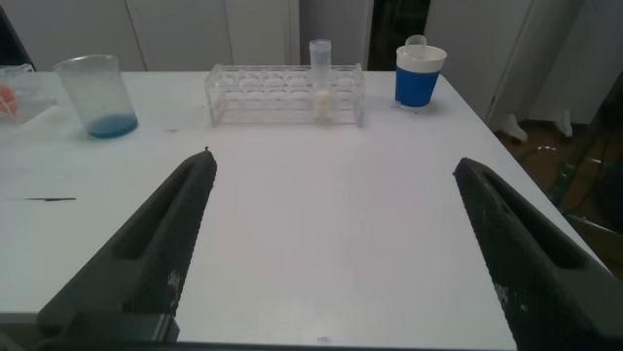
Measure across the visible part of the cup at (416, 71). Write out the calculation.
True span: about 6.8 cm
Endpoints: (396, 65), (437, 79)
Span in the image = sqrt((437 - 396)^2 + (79 - 65)^2) = 43 px
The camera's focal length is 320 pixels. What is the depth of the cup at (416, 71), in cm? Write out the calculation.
Depth = focal length * true span / span in the image = 320 * 6.8 / 43 = 50.6 cm
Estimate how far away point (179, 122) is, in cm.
51.6
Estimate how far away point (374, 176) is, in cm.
39.8
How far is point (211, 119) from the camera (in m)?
0.495
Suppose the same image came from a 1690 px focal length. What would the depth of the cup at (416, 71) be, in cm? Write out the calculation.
Depth = focal length * true span / span in the image = 1690 * 6.8 / 43 = 267.3 cm
